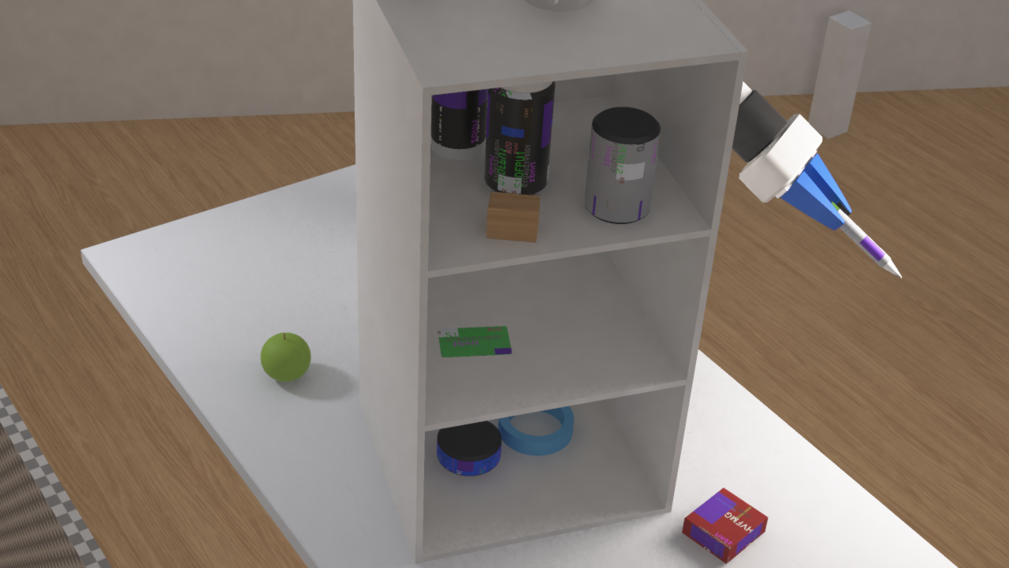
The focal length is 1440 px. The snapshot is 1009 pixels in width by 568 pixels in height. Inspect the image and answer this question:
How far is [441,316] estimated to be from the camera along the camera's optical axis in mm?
1796

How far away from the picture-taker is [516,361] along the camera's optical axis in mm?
1734

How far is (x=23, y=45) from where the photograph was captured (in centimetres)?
413.5

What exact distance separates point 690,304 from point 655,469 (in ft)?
0.946

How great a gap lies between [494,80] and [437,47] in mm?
83

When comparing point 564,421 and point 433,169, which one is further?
point 564,421

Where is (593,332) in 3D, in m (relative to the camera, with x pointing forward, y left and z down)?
(1.785, -0.111, 0.060)

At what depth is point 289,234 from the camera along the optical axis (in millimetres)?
2309

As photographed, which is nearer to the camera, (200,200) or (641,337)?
(641,337)

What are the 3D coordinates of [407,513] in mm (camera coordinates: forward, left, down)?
(1768, 118, 280)

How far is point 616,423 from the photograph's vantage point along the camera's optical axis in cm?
197.8

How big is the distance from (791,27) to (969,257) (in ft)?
3.207

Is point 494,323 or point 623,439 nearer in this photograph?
point 494,323

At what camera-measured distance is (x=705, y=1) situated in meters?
4.397

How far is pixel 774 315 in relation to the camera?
12.205 feet

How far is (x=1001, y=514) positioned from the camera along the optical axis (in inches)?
125.53

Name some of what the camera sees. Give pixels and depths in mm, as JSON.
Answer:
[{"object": "marker", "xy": [866, 244], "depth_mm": 1885}, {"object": "card", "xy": [474, 341], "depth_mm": 1758}]

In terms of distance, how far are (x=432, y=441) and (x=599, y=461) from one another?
0.737 ft
